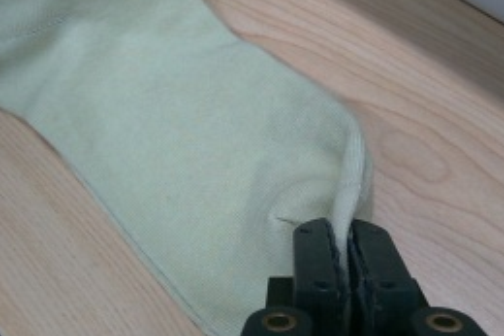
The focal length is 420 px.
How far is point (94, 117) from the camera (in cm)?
14.7
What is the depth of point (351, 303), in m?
0.084
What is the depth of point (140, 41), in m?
0.159
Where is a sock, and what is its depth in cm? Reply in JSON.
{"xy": [210, 144], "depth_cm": 13.3}
